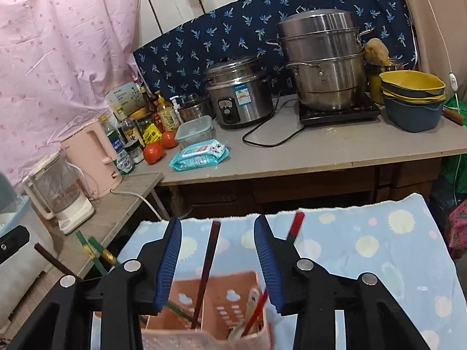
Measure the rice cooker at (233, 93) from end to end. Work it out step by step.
Real span ≈ 24.0 cm
Endpoints: (210, 99), (269, 84)
Span in pixels = √((269 - 210)² + (99 - 84)²) = 61 px
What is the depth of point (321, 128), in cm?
66.3
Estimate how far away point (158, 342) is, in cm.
18.1
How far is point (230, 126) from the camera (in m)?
0.88
